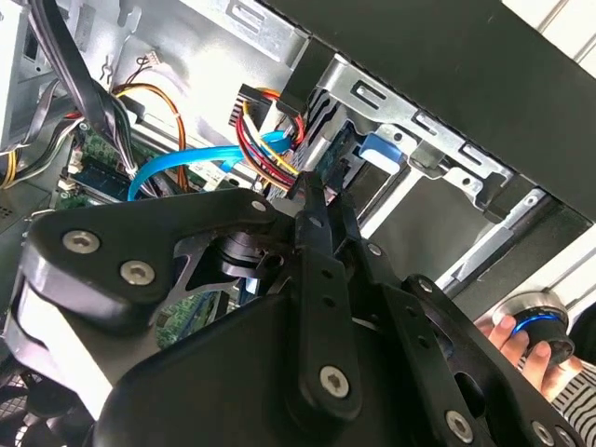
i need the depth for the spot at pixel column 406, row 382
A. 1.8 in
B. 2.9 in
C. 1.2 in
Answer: B
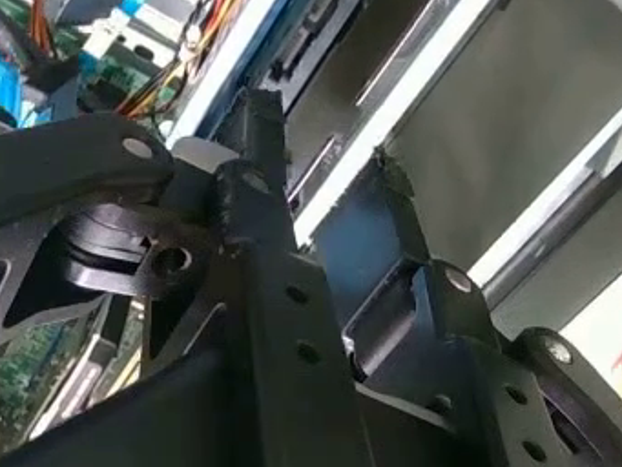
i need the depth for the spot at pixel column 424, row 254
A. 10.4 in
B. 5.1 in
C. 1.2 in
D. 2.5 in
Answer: B
